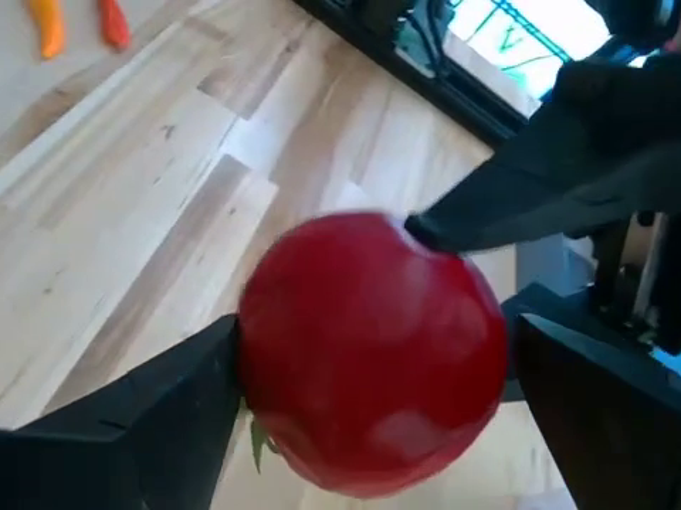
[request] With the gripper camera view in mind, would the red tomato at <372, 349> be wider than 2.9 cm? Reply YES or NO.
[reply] YES
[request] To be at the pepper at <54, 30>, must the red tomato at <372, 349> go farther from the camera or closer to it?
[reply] Farther
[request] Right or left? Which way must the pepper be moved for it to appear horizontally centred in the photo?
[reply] Right
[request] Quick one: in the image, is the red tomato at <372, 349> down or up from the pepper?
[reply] Down
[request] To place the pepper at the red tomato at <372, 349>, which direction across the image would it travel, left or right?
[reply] Right
